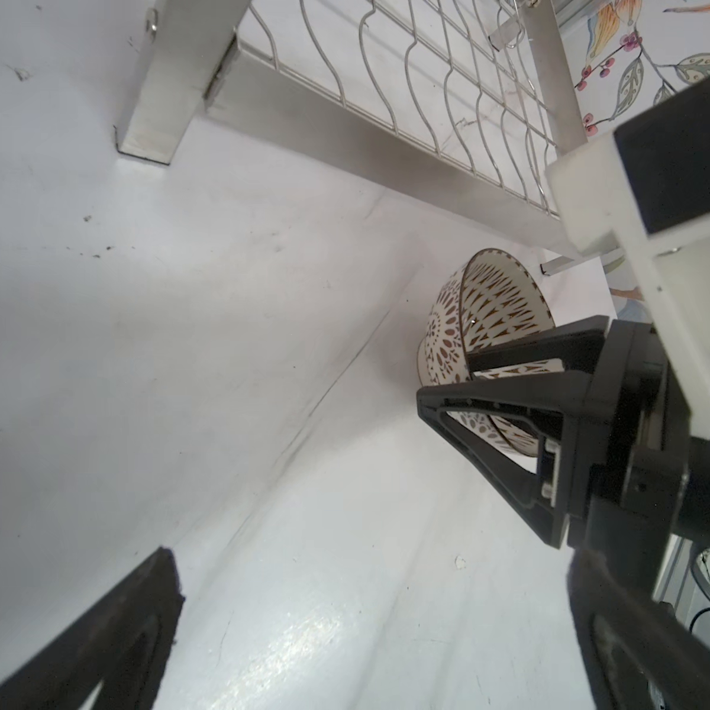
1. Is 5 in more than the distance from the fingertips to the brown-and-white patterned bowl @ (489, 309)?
nope
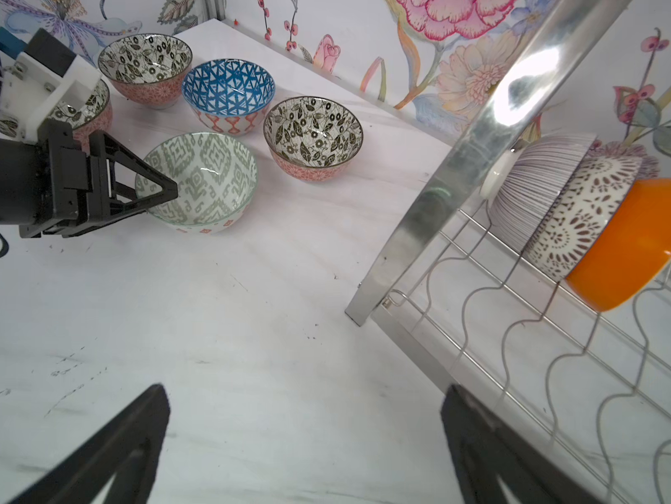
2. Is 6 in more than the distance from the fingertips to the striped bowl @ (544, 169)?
nope
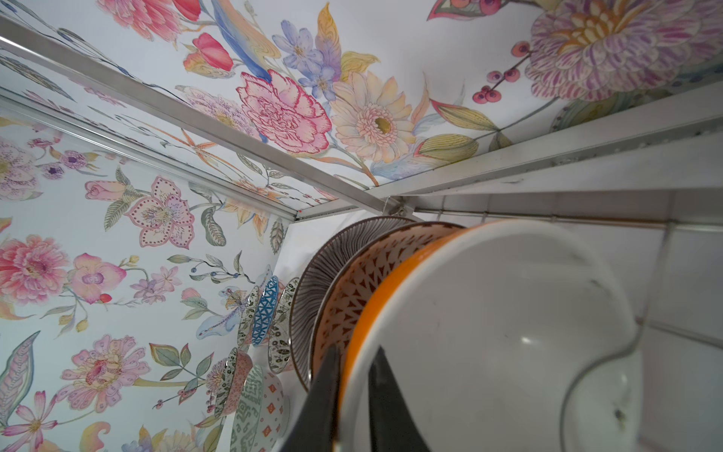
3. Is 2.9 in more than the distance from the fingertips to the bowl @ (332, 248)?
yep
